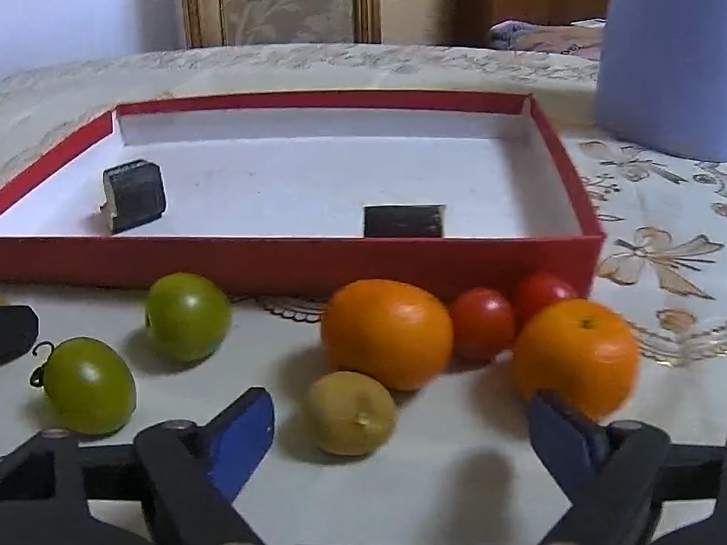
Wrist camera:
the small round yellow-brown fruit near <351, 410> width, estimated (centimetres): 3
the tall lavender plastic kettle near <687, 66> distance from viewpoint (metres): 0.36
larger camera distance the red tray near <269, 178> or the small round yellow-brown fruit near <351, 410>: red tray
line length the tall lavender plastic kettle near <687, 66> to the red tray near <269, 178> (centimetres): 31
